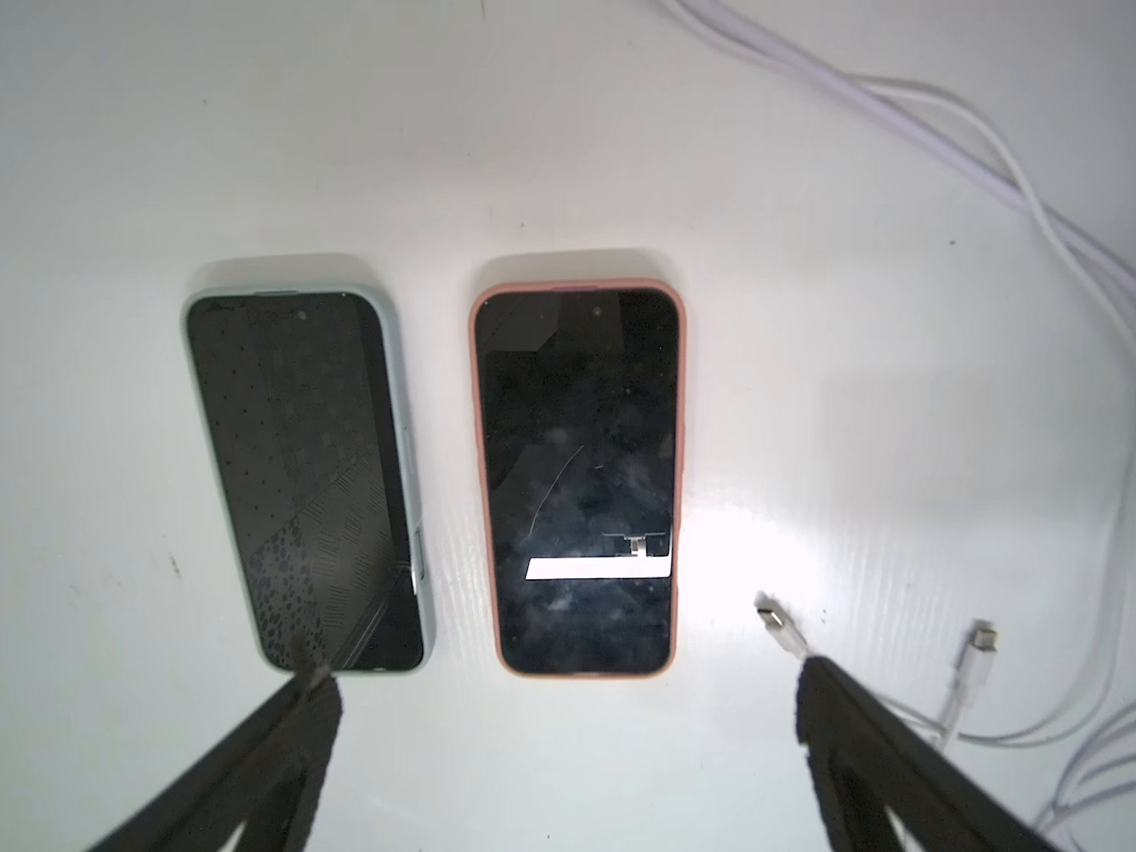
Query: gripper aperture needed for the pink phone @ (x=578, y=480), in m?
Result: 0.071 metres
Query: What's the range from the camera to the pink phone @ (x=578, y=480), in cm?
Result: 17.1 centimetres
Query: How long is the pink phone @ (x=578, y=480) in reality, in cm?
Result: 14.4 centimetres
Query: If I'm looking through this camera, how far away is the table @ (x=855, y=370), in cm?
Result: 15.5 centimetres
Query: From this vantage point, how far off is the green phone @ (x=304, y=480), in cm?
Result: 17.9 centimetres
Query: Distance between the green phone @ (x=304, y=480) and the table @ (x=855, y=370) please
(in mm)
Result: 197 millimetres
